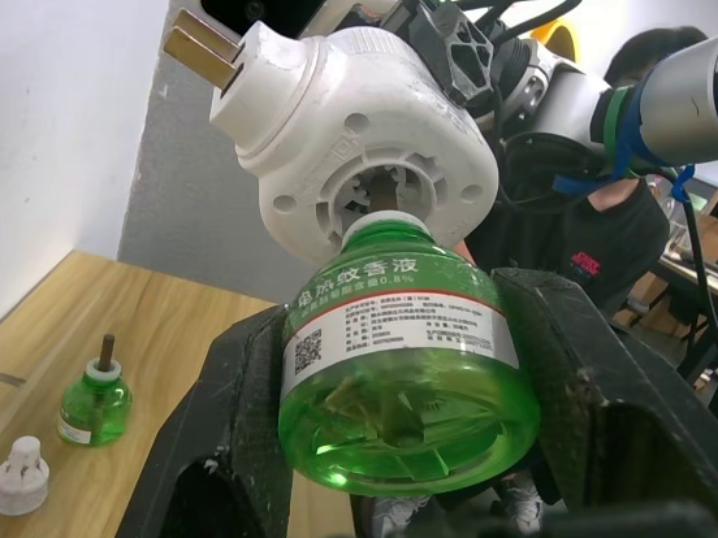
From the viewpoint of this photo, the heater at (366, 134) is 11.5 centimeters away.
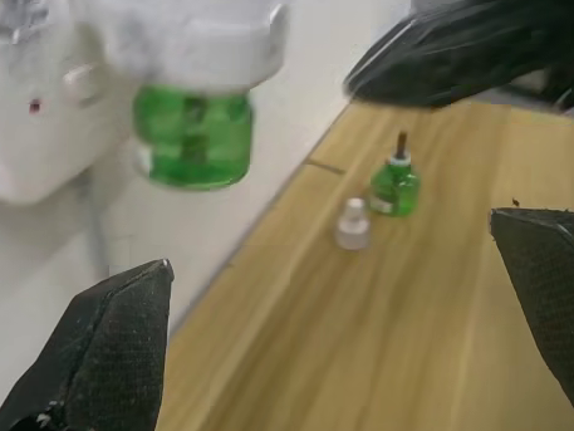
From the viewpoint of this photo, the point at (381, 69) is 15.1 centimeters away.
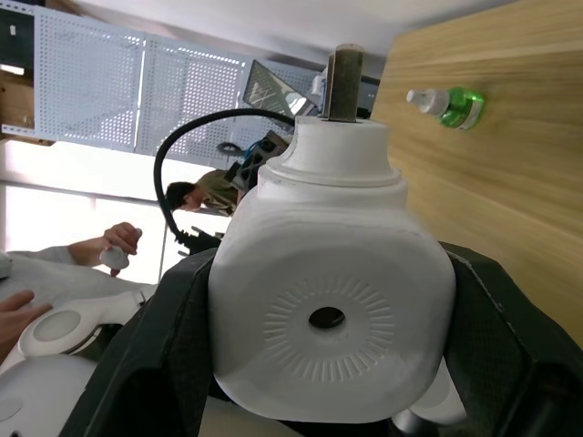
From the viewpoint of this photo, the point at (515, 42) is 32.6 centimeters away.
